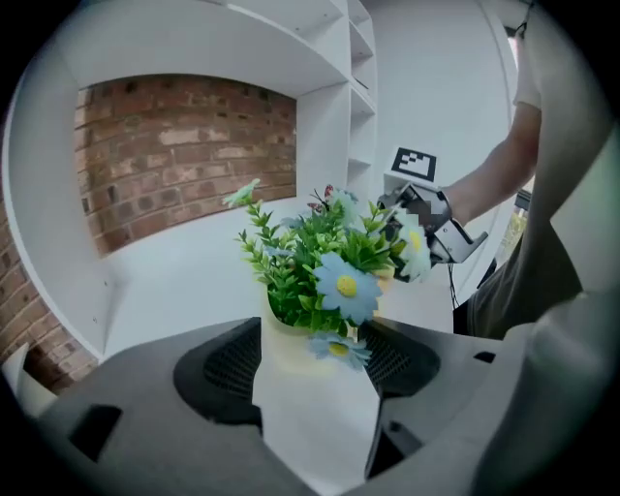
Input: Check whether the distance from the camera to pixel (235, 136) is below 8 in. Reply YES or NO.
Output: NO
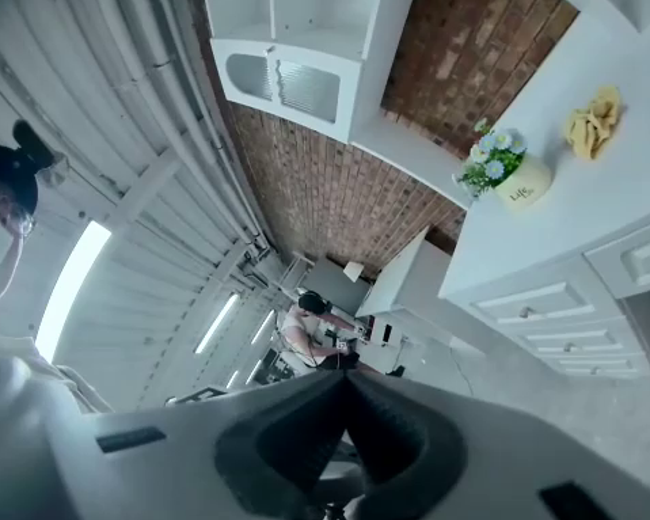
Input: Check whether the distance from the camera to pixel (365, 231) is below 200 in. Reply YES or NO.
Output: YES
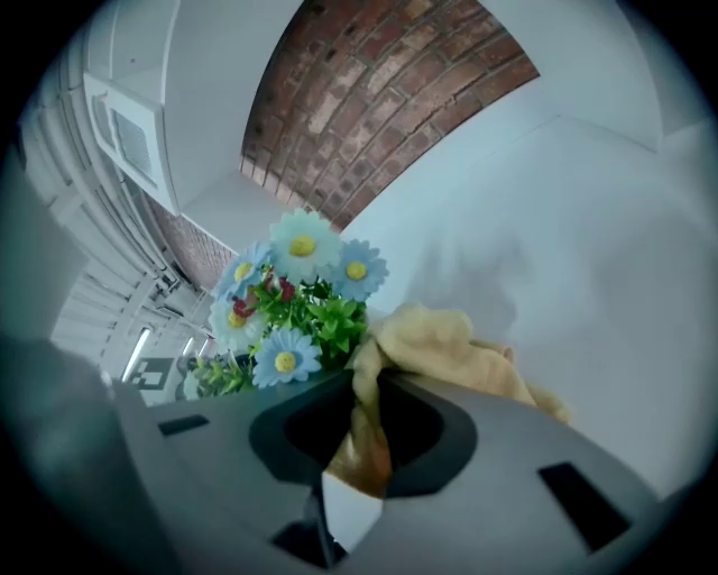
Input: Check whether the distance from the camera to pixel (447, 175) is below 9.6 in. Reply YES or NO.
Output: NO
